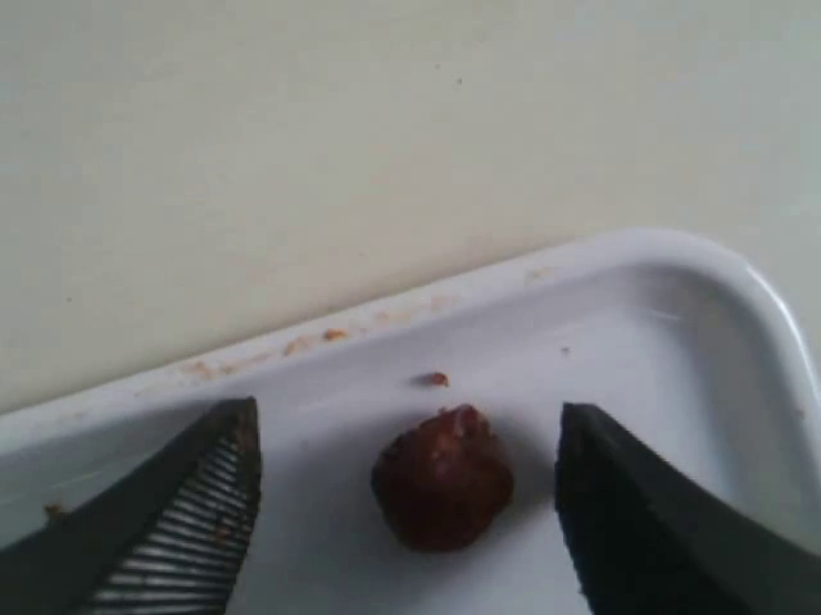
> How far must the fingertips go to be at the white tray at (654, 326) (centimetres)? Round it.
approx 5 cm
